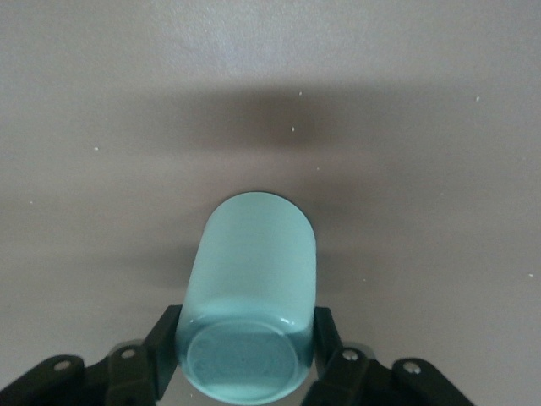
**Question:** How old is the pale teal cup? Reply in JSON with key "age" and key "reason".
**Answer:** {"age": null, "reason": "can't tell from the photo"}

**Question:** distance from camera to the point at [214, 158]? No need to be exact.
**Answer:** 7 inches.

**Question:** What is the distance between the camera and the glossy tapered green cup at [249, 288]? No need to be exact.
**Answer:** 5 inches.

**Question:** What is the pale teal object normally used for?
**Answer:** holding drinks

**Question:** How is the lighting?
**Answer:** dim, with soft shadows

